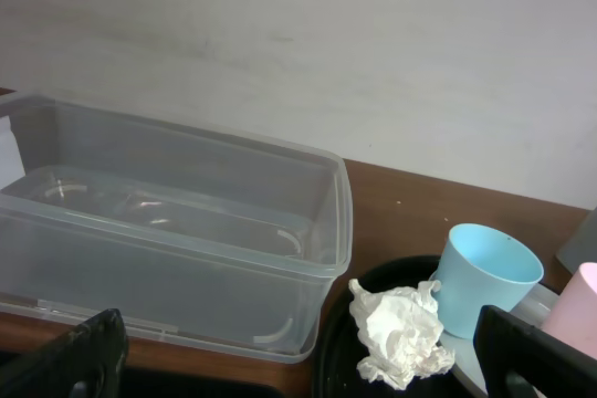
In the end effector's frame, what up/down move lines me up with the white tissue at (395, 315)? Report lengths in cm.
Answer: 13.0 cm down
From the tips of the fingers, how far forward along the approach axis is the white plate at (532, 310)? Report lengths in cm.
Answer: 22.0 cm
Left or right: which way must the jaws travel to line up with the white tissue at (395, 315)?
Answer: right
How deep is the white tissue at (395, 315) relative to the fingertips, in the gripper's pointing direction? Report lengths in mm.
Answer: 139 mm
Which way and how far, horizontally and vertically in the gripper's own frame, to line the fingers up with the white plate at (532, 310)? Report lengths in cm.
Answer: 24.5 cm to the right, 20.1 cm down
